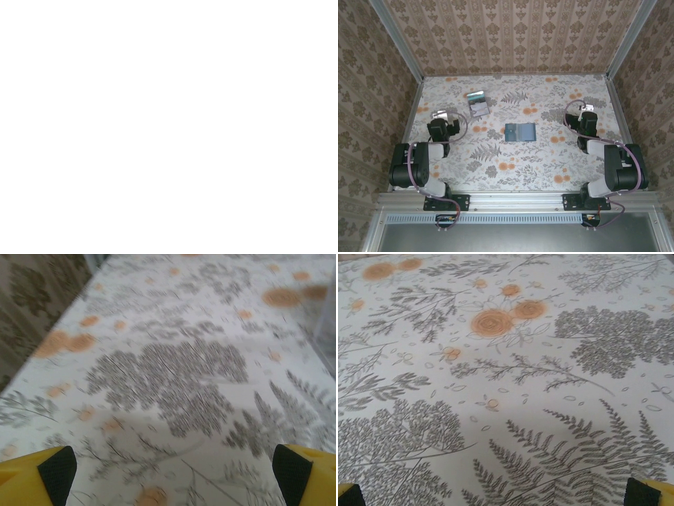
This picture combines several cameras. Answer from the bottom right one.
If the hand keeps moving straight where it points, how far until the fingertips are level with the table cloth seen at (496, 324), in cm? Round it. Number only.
19
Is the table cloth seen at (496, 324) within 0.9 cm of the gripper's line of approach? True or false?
False.
